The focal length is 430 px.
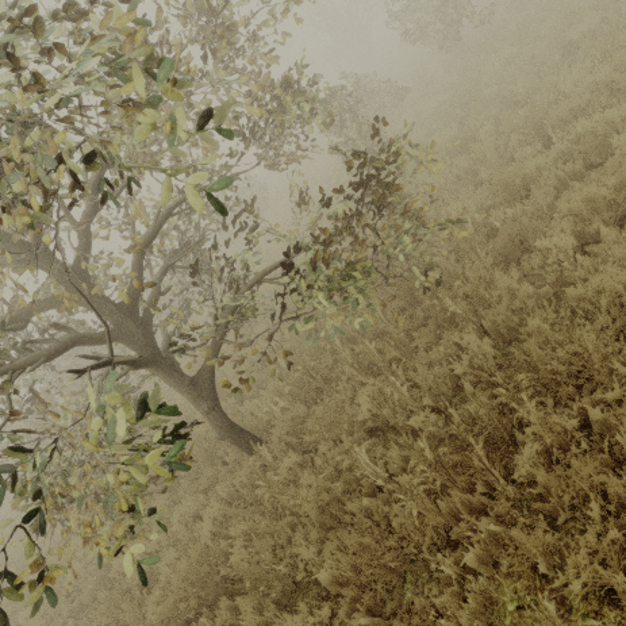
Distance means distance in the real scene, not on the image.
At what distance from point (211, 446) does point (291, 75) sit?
243 inches

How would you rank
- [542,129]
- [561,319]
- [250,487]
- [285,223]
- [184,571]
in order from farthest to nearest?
[285,223], [542,129], [250,487], [184,571], [561,319]

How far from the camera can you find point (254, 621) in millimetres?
4559

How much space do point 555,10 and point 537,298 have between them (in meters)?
10.1

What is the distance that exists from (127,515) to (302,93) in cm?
538

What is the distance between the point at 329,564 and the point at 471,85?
39.2ft

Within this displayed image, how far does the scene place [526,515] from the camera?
3.70 metres

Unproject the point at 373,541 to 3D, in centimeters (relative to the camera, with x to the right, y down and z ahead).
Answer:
(53, 201, 389)

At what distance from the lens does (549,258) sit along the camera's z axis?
16.6ft

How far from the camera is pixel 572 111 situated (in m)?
6.79

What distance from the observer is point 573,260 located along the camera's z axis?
5.12 metres

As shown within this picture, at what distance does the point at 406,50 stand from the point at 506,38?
12458 millimetres

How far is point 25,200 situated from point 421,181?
8.54 m

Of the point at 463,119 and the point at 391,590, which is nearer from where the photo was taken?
the point at 391,590

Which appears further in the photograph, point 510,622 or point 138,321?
point 138,321

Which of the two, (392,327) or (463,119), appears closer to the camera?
(392,327)

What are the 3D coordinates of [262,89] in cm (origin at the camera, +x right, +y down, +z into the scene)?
(-58, -256, 487)

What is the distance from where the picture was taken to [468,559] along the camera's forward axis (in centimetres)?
352

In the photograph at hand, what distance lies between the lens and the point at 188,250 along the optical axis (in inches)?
269

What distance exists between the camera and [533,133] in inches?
282

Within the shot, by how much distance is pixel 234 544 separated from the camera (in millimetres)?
5615

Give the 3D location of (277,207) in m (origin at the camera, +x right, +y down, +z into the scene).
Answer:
(-1.60, -4.75, 19.18)

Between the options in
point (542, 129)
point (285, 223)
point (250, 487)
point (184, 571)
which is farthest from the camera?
point (285, 223)
